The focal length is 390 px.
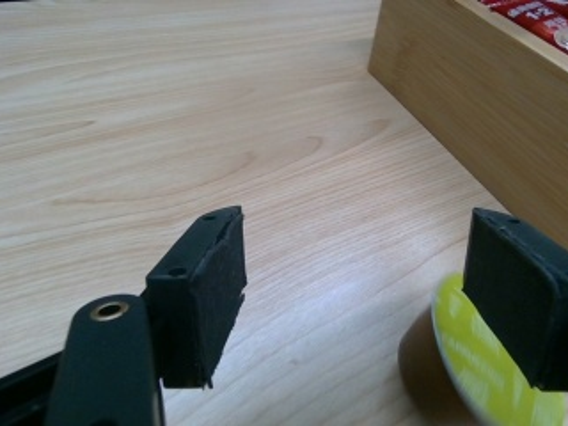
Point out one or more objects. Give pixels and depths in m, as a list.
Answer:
- capsule [474,373]: 0.100 m

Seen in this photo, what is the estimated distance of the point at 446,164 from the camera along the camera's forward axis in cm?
22.1

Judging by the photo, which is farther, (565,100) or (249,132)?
(249,132)

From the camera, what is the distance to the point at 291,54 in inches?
11.60

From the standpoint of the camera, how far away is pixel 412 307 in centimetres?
16.1

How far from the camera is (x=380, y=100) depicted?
10.25 inches

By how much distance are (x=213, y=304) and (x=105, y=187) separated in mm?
144

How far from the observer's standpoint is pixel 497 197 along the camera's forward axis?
0.201 m

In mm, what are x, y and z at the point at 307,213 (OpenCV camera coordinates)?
(12, 0, 192)

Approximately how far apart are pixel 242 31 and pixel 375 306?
25.1cm

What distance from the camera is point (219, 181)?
20.4 cm

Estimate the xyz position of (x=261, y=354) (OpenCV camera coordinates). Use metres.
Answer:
(-0.008, 0.054, 0.147)

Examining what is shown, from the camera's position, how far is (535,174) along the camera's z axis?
17.6cm

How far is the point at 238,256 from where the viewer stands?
0.313ft

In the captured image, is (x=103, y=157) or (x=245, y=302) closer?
(x=245, y=302)

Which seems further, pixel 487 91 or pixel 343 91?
pixel 343 91

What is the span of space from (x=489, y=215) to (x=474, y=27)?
5.70 inches

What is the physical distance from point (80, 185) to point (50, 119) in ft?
0.196
